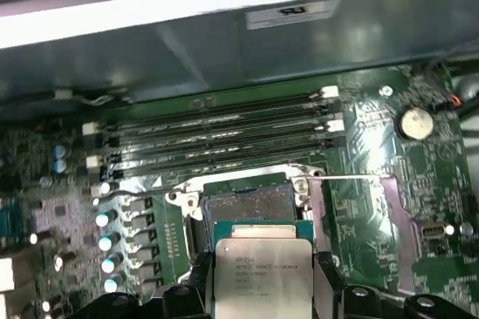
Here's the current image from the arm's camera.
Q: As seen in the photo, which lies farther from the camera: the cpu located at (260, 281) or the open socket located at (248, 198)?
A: open socket
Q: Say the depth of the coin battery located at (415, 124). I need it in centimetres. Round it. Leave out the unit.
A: 22
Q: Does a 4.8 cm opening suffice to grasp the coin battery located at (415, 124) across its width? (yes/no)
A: Yes.
